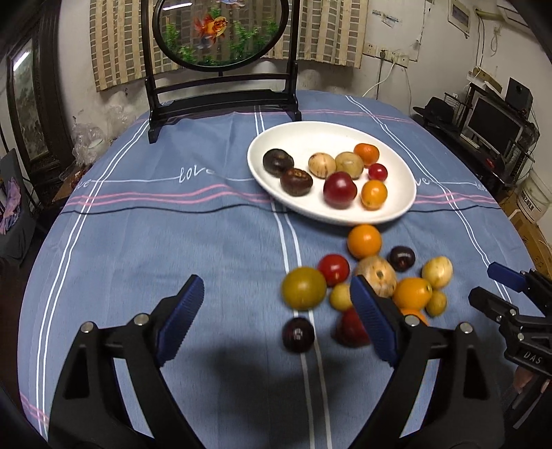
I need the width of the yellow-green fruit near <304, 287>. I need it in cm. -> 3.8 cm
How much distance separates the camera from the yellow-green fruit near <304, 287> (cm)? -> 16.1 cm
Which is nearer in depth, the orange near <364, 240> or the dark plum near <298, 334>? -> the dark plum
